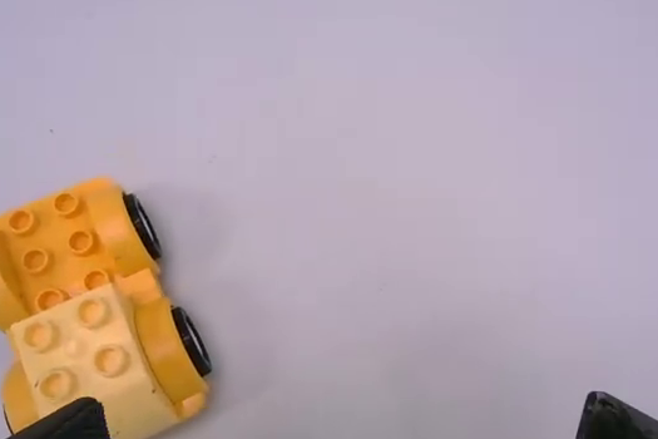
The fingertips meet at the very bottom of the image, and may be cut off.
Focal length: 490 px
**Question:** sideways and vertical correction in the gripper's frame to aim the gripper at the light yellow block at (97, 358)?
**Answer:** left 7.2 centimetres and down 2.1 centimetres

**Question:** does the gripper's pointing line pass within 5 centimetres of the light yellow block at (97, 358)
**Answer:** no

